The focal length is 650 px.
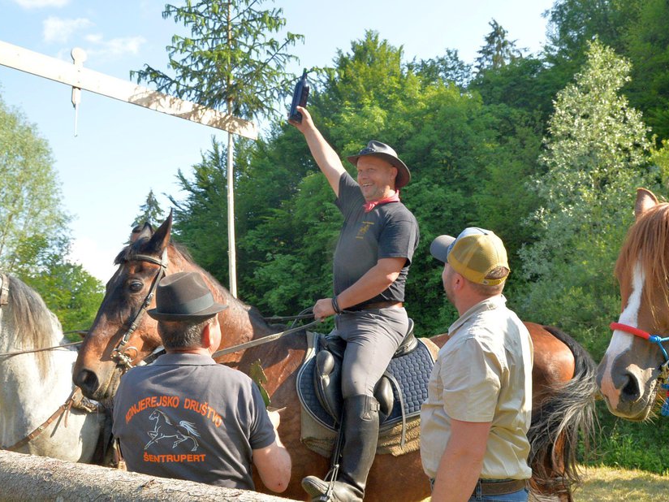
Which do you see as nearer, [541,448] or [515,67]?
[541,448]

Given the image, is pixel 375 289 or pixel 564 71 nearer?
pixel 375 289

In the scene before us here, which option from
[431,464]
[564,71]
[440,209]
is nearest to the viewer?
[431,464]

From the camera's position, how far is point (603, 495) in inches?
327

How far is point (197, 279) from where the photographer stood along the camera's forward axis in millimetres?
2760

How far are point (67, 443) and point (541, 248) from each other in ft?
57.2

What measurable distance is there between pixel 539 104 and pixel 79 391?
29137mm

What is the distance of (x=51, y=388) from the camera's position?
5534 millimetres

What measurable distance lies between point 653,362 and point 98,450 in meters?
4.47

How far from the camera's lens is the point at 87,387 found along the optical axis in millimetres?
3988

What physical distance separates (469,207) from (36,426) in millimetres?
22912

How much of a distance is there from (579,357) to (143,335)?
3.08m

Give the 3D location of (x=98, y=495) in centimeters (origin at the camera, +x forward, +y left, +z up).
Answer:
(201, 73, -76)

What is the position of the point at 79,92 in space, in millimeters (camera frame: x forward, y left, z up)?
(8074, 3197, 1987)

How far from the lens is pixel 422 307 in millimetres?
25420

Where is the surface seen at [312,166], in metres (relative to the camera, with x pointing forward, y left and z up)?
(31.75, 1.06, 4.17)

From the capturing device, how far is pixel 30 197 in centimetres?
3080

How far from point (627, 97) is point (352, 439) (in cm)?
2740

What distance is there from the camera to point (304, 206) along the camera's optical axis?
27.5 m

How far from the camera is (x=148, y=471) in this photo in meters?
2.52

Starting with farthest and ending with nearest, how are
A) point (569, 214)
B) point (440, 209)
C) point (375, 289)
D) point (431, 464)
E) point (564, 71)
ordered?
point (564, 71), point (440, 209), point (569, 214), point (375, 289), point (431, 464)

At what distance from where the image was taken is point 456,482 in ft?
7.12

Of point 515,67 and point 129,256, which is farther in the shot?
point 515,67
